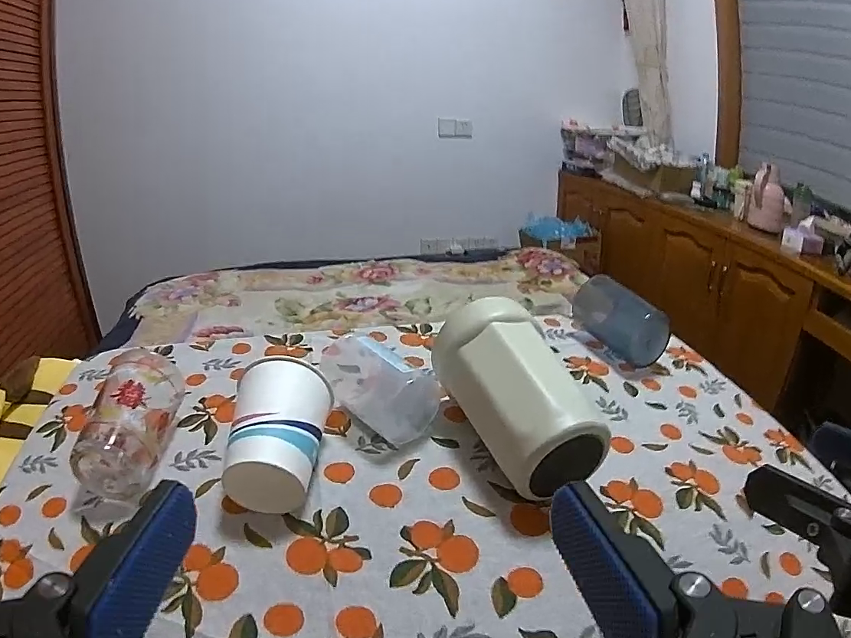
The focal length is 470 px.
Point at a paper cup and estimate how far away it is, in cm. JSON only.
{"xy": [283, 401], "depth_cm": 28.3}
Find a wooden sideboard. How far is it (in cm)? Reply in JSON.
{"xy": [738, 301], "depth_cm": 119.5}
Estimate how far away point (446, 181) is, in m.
2.156
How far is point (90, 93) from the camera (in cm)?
160.5
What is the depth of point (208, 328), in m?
1.058
